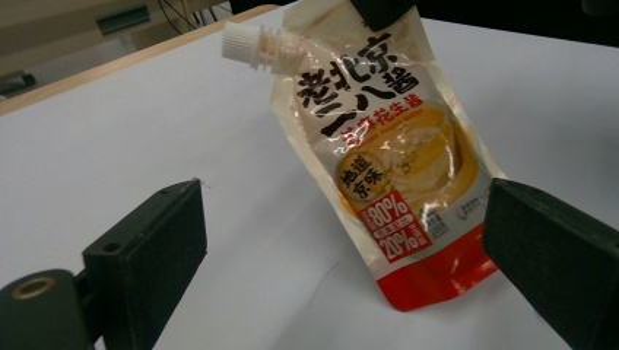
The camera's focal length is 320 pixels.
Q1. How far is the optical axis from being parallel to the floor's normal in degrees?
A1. 46°

